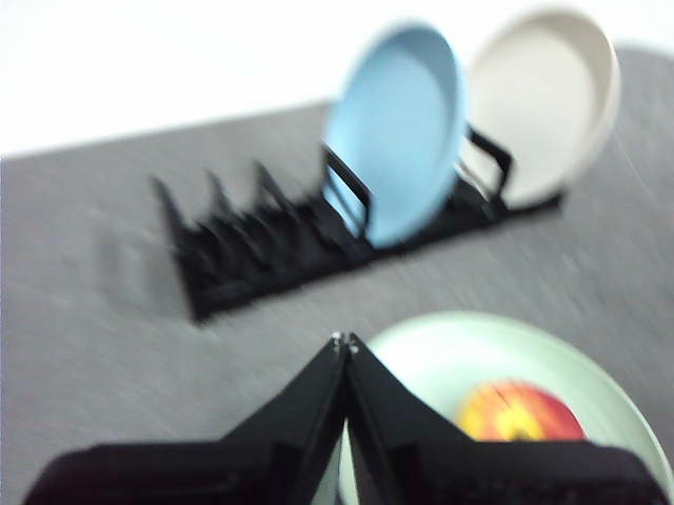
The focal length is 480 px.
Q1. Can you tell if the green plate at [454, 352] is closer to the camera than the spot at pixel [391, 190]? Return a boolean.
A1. true

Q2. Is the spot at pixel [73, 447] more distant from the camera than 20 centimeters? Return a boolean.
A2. true

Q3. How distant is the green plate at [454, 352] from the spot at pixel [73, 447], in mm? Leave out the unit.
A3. 276

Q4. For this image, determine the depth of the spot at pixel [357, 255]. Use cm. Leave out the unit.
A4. 44.5

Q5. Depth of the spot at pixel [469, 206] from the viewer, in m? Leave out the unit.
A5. 0.502

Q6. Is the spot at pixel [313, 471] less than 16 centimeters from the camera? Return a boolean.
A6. true

